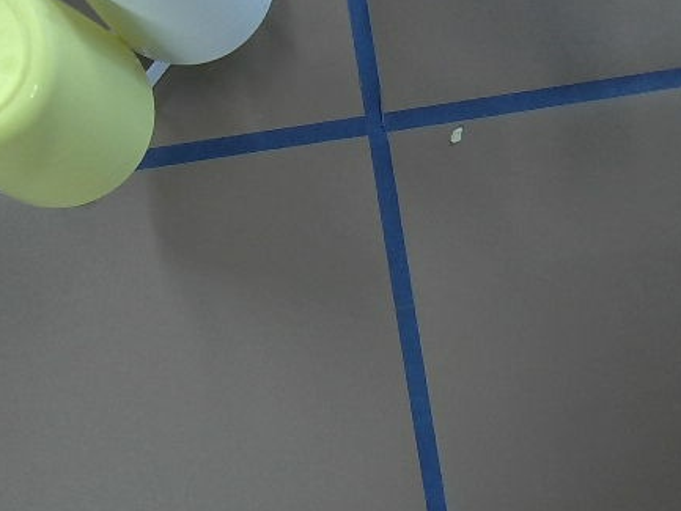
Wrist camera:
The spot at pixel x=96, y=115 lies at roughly 9.8 inches from the camera.
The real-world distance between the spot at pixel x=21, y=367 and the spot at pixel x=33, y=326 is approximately 0.8 inches.
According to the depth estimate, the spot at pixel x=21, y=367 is 14.5 inches from the camera.
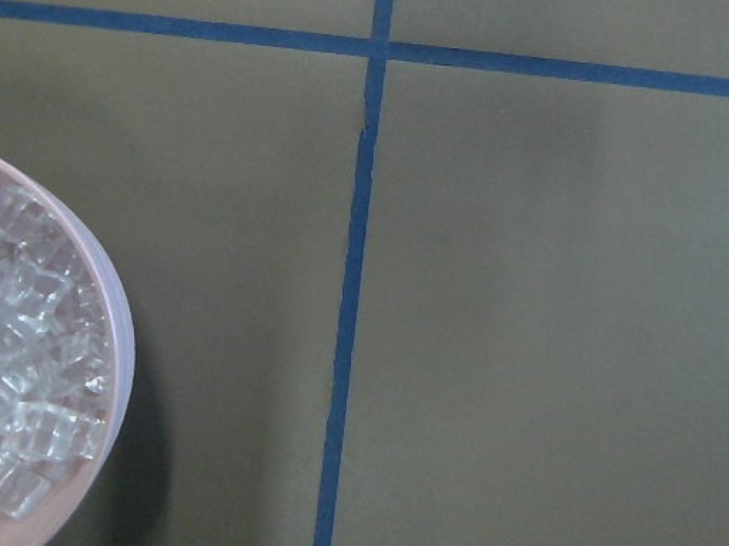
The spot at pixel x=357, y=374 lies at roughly 14.6 inches from the camera.
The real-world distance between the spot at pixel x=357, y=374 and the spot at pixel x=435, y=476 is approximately 2.9 inches.
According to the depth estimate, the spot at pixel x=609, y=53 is 14.2 inches from the camera.
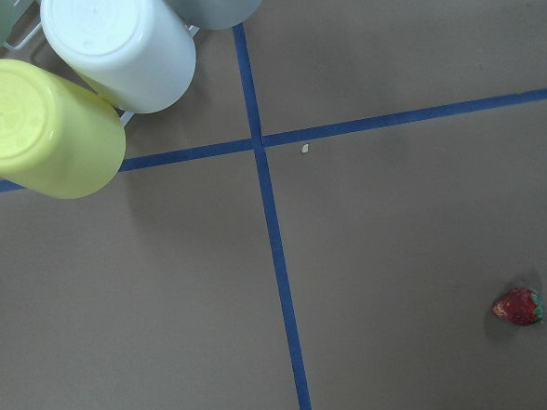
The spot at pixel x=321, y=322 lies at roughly 14.5 inches from the camera.
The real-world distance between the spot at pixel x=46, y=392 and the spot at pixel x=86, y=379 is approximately 1.3 inches.
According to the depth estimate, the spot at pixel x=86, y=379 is 14.2 inches from the camera.
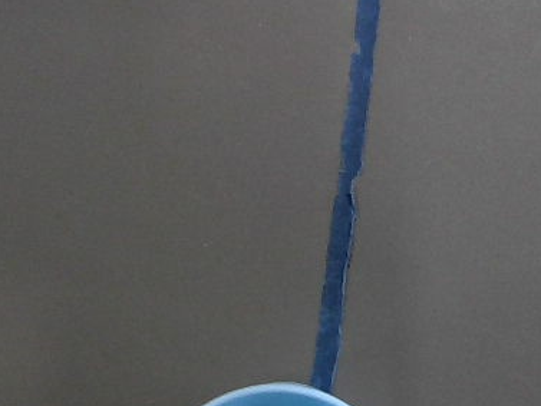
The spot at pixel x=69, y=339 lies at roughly 10.7 inches from the camera.
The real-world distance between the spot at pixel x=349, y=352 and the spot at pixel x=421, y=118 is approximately 3.9 inches.
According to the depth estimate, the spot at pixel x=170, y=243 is 10.8 inches from the camera.
